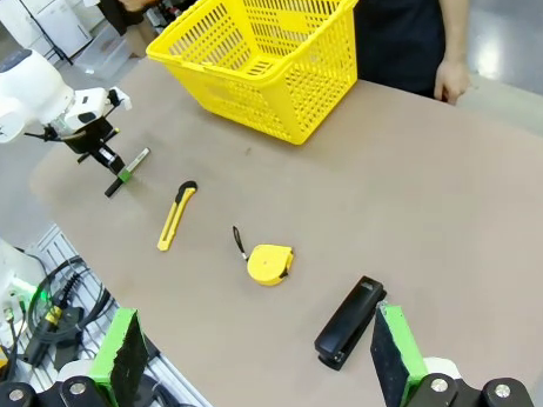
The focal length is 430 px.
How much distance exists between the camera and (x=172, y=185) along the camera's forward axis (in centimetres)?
80.2

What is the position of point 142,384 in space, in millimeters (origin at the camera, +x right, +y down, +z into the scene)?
(-236, 338, 720)

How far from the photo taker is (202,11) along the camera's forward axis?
0.809 meters

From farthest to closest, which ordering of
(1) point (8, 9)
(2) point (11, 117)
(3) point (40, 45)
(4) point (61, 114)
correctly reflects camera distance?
(3) point (40, 45)
(1) point (8, 9)
(4) point (61, 114)
(2) point (11, 117)

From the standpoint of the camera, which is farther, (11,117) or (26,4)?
(26,4)

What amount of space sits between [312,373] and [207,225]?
31.4 cm

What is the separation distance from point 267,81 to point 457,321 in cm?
40.4

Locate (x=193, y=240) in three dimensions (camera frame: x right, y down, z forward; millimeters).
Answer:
(-130, 63, 703)

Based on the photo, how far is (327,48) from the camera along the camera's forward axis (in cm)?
63.9

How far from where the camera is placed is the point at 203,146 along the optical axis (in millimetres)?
835

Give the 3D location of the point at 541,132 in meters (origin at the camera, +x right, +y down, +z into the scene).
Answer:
(1.212, -0.303, 1.623)

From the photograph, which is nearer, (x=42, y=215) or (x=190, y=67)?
(x=190, y=67)

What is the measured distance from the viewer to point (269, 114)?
0.679 meters

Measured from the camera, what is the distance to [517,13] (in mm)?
2082

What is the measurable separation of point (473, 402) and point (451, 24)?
842mm

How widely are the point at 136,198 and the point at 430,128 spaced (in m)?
0.566

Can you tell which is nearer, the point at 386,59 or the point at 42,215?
the point at 386,59

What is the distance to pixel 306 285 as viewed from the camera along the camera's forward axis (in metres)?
0.586

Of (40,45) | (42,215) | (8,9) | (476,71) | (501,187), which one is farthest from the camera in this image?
(40,45)

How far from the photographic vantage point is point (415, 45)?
830 millimetres

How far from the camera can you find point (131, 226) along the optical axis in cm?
78.0

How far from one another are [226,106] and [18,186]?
8.736ft

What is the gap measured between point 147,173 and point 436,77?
0.673 metres
